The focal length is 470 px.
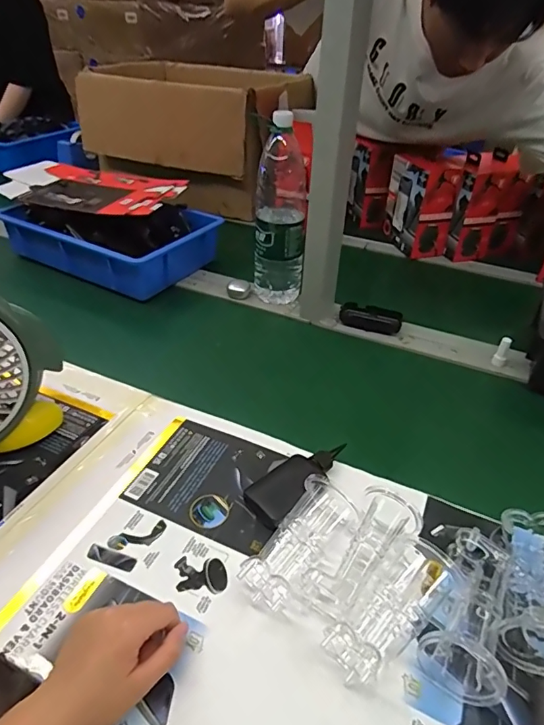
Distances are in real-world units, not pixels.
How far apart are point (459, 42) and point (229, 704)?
2.898ft

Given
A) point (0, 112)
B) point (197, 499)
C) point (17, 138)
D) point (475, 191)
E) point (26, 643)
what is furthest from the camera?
point (0, 112)

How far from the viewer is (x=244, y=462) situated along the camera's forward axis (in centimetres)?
58.6

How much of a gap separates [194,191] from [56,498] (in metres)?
0.916

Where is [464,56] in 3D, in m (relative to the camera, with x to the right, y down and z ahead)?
(0.294, -0.467, 0.719)

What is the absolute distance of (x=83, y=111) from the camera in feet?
4.095

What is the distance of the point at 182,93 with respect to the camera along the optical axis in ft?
4.017

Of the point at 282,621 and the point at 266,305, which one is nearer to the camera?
the point at 282,621

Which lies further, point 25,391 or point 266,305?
point 266,305

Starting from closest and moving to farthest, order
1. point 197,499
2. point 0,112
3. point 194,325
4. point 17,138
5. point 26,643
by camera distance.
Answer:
1. point 26,643
2. point 197,499
3. point 194,325
4. point 17,138
5. point 0,112

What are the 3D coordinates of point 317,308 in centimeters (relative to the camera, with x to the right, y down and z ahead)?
(8.2, -9.8, 86.0)

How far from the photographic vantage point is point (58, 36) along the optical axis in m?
2.294

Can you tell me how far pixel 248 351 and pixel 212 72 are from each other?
102.3cm

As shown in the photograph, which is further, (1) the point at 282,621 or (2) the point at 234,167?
(2) the point at 234,167

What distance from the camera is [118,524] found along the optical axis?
1.669ft

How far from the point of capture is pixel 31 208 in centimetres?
95.4

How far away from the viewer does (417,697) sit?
392mm

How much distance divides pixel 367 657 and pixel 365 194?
1.072 metres

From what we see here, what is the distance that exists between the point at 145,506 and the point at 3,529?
14.8cm

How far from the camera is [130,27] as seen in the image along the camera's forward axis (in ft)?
7.036

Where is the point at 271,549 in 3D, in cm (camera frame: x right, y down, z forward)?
(0.0, 18.2, 45.8)

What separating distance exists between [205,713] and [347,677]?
0.121 metres

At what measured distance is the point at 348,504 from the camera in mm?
490
